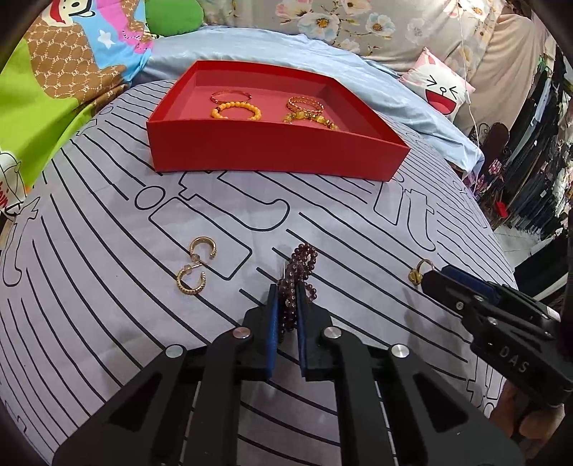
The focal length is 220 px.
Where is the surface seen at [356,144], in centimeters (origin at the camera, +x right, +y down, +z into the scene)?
(6.2, -7.8, 17.8)

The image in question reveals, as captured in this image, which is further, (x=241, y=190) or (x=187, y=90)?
(x=187, y=90)

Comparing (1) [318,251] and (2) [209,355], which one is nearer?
(2) [209,355]

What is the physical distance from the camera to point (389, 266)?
16.3 cm

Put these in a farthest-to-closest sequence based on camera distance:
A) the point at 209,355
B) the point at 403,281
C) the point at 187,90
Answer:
the point at 187,90, the point at 403,281, the point at 209,355

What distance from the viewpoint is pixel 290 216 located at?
16.7 centimetres

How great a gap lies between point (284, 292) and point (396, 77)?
4.542 ft

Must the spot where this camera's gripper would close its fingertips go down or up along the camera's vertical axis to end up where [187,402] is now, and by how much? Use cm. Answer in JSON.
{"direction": "down", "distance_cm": 2.3}

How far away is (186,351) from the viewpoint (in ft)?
0.215

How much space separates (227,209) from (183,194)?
3.9cm

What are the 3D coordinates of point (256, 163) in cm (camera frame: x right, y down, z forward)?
(-2.5, -5.9, 17.8)

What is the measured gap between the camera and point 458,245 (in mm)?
204

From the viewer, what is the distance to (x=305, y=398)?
0.096 metres

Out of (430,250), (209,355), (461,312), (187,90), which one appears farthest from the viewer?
(187,90)

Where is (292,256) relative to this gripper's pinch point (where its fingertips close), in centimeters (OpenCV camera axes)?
(0.4, -1.9, 1.2)

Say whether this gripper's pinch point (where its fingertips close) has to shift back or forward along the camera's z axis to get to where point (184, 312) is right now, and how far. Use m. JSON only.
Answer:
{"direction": "back", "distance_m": 0.021}

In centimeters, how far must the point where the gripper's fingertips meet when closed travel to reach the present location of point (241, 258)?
3.5

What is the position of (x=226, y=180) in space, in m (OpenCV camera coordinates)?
(-0.050, -0.043, 0.174)

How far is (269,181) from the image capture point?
0.603 ft

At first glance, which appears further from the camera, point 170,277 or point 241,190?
point 241,190

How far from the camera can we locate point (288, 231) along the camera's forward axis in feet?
0.522

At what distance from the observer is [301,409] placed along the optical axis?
0.300ft

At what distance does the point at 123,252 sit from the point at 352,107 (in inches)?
12.93

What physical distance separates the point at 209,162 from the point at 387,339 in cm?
19.0

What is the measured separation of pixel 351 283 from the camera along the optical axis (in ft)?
0.481

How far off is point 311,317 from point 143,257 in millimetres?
109

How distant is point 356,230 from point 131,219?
0.579ft
